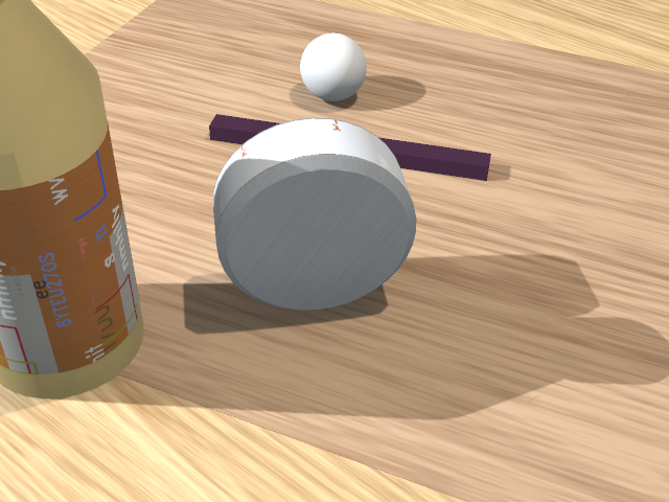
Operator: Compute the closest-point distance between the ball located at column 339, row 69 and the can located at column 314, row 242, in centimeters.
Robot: 13.0
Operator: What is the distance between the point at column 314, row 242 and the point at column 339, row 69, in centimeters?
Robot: 17.2
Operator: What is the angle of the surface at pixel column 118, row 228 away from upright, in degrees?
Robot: 0
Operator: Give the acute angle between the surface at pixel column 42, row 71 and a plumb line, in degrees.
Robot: 30
